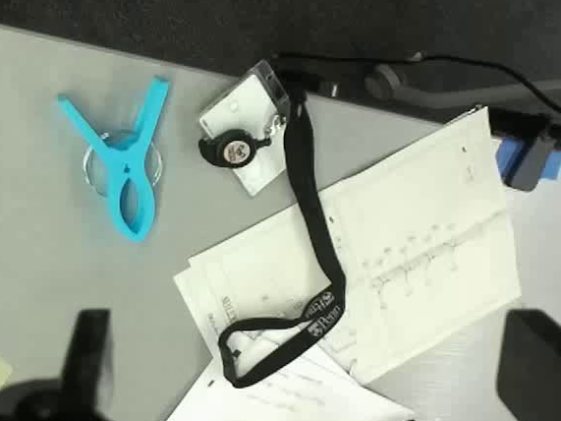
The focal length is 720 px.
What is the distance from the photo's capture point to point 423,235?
0.67 metres

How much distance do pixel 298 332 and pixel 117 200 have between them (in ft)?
0.69

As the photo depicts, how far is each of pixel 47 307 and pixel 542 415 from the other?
0.47m

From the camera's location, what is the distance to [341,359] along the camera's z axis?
2.231 ft

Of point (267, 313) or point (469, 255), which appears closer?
point (267, 313)

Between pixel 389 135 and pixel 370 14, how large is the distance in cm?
81.1

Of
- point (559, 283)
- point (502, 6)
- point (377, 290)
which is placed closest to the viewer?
point (377, 290)

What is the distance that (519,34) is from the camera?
1.50m

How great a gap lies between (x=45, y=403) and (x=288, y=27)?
127.3 centimetres

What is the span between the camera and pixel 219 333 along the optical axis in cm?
62.9

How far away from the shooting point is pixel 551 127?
68.0cm

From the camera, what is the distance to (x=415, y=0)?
1391 millimetres

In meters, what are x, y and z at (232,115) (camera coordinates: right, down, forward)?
(-0.037, -0.070, 0.538)

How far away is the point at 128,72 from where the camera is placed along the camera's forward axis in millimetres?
513

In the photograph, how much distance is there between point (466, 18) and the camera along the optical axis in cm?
144.5

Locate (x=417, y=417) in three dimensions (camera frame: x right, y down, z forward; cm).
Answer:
(13.4, 20.8, 74.7)

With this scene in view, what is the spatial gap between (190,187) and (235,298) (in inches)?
4.46

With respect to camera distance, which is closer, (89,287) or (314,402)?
(89,287)

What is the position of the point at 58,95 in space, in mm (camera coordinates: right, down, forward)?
(-158, -82, 498)

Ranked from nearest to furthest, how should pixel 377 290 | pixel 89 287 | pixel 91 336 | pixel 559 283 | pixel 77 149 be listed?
1. pixel 91 336
2. pixel 77 149
3. pixel 89 287
4. pixel 377 290
5. pixel 559 283

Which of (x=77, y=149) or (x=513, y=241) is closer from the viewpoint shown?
(x=77, y=149)

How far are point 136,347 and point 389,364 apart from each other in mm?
248

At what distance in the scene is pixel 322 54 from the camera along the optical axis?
137.1cm
